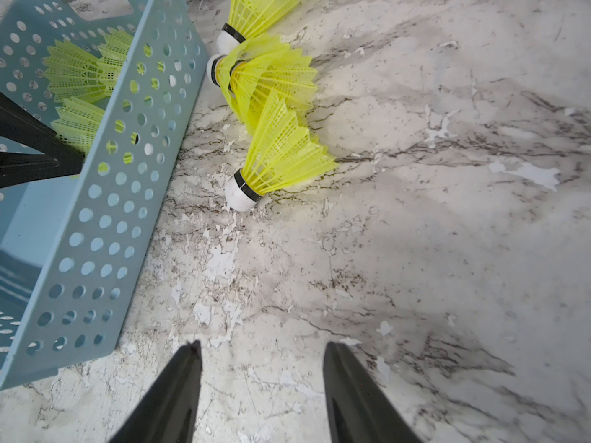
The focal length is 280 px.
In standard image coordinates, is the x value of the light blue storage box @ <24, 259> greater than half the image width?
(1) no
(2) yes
(1) no
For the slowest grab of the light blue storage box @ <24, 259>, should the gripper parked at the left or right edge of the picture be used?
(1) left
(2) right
(2) right
